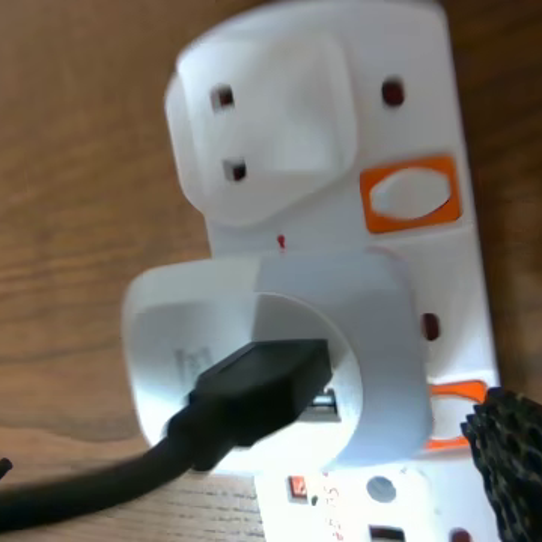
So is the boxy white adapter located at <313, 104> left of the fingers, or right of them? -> The lateral correction needed for the boxy white adapter located at <313, 104> is to the right.
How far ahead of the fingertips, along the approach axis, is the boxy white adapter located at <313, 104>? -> Measured along the approach axis, the fingertips are short of the boxy white adapter located at <313, 104> by 0.047 meters.
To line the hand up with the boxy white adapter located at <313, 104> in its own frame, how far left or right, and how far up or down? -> To line the gripper up with the boxy white adapter located at <313, 104> in its own frame, it should move 0.024 meters to the right and 0.059 meters up.
